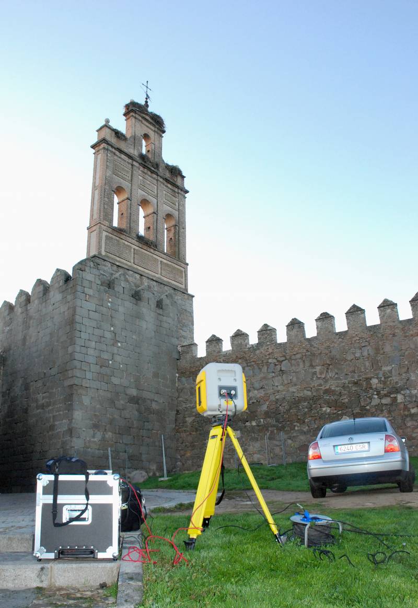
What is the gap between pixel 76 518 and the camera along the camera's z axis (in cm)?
445

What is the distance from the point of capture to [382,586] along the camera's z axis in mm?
3457

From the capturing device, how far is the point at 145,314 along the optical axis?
1664 cm

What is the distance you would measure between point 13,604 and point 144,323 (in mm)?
13056

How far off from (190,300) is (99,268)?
4.74 metres

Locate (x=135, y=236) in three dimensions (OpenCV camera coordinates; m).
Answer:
(-2.60, -2.40, 19.03)

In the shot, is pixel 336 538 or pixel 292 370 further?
pixel 292 370

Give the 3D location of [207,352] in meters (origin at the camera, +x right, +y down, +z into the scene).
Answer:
(-0.06, 1.53, 17.02)

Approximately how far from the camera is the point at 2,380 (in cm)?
1645

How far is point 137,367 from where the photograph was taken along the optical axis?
15.8 meters

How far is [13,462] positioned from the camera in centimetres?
1502

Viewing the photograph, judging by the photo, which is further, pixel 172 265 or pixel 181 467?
pixel 172 265

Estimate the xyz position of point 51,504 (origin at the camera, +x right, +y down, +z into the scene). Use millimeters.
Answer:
(-1307, 1667, 4461)

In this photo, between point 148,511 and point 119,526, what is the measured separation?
3.01 metres

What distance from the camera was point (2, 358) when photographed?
16.8 metres

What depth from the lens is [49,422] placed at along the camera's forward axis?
555 inches

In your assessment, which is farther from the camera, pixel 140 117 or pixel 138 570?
pixel 140 117

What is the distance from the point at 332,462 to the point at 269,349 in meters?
8.12

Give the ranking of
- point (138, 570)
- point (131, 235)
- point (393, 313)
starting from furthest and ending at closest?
1. point (131, 235)
2. point (393, 313)
3. point (138, 570)

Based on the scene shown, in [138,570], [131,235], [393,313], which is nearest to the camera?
[138,570]

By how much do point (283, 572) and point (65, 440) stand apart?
34.4 feet

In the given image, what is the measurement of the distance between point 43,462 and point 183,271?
9100 mm

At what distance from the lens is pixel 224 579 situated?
376 centimetres
